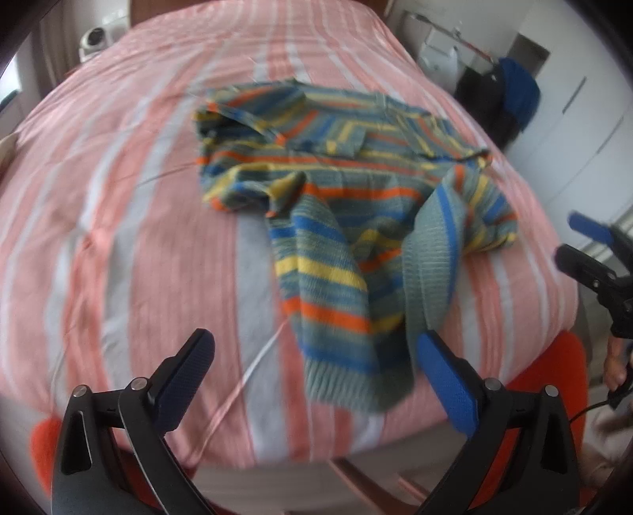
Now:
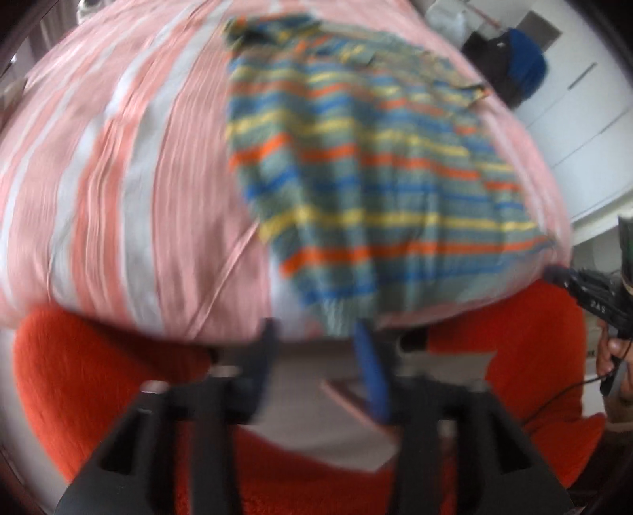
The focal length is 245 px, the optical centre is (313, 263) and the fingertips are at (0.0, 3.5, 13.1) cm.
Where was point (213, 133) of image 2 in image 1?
[181, 287]
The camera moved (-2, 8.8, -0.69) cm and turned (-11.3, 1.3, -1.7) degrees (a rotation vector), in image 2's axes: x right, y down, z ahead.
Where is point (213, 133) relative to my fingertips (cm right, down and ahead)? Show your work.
Same point in image 1: (181, 287)
Lens distortion: too large to triangulate
Depth by eye ≈ 16.5 cm
Right of the camera ≈ -8.1 cm
Down from the camera ≈ -10.4 cm
Offset = (right, down, depth) − fingertips = (-8.1, -10.4, 16.5) − (0.0, 3.5, 13.1) = (-8.1, -13.9, 3.4) cm
Between the fingers? no
